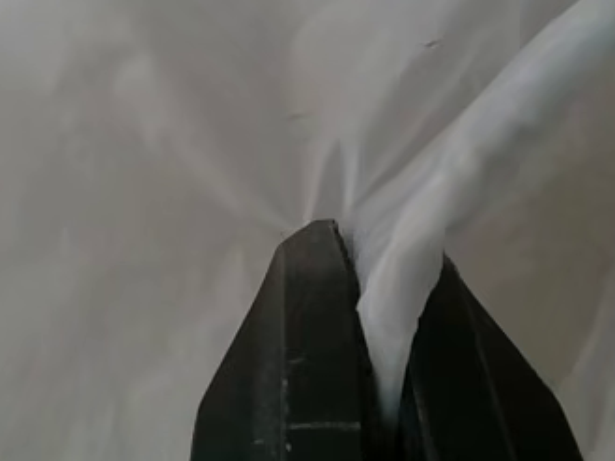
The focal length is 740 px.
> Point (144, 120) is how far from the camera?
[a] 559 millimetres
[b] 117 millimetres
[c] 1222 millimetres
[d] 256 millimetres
[b]
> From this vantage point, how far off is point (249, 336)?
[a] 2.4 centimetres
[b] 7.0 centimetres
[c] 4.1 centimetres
[b]
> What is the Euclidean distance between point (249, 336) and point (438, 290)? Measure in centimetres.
1.9 centimetres
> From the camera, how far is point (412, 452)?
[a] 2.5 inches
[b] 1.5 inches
[a]
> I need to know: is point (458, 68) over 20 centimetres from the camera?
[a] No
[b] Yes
[a]
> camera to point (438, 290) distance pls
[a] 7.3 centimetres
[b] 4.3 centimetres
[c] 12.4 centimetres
[a]
